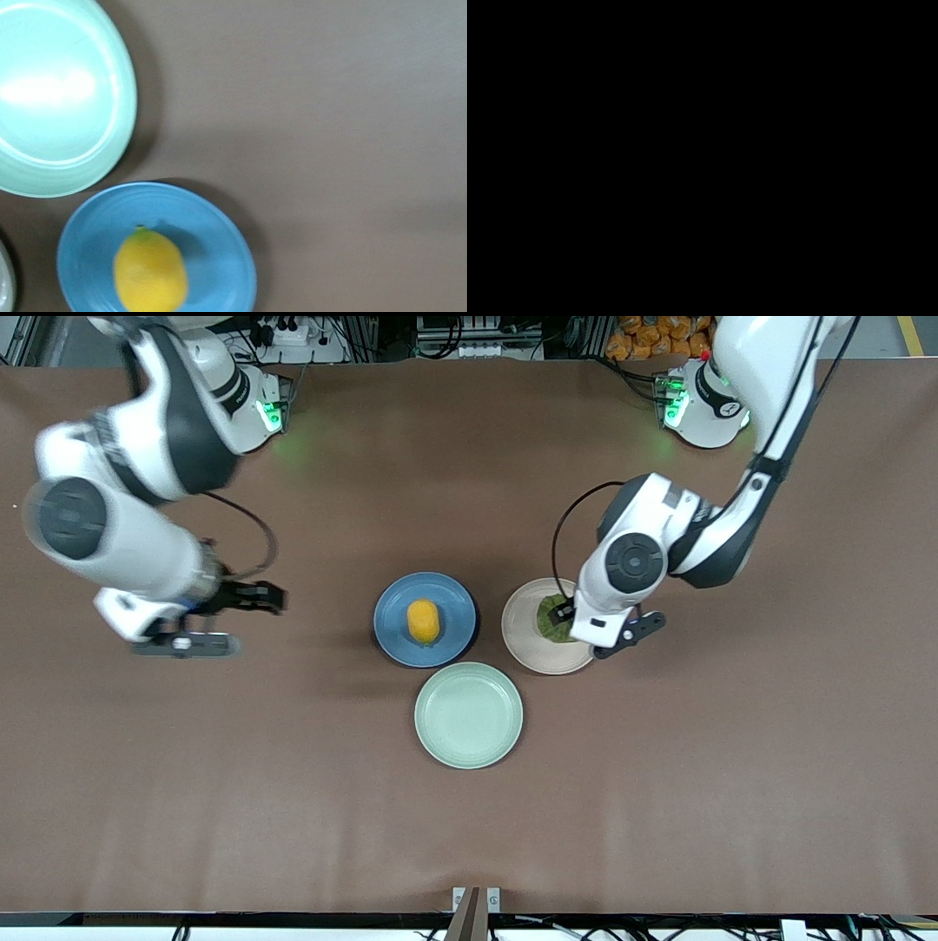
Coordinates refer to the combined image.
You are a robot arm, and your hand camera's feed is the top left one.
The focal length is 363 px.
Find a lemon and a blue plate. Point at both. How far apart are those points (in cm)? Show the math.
Lemon: at (151, 273), depth ≈ 31.6 cm
Blue plate: at (215, 280), depth ≈ 36.4 cm
Difference in the image plane ≈ 5.0 cm
Depth difference = 36.4 - 31.6 = 4.8 cm
Distance = sqrt(difference in the image plane^2 + depth difference^2) = sqrt(5.0^2 + 4.8^2) = 6.9 cm
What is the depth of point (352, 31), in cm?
30.7
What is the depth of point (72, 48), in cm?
30.9
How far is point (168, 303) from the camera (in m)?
0.325
